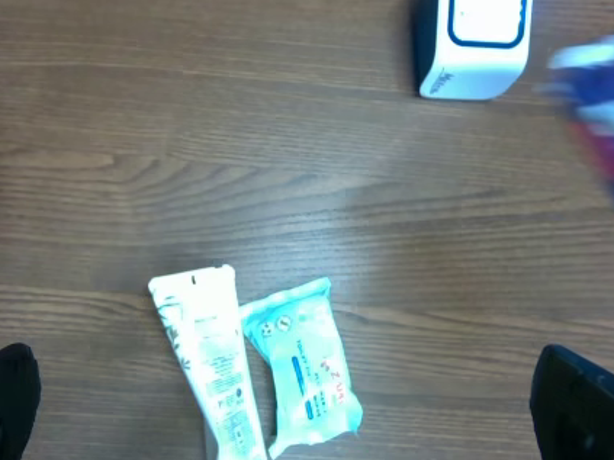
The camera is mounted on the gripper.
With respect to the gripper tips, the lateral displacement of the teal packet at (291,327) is 1.0 cm to the right.
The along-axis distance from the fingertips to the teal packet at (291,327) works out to 23.3 cm.
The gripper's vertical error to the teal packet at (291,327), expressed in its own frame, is 18.9 cm down.
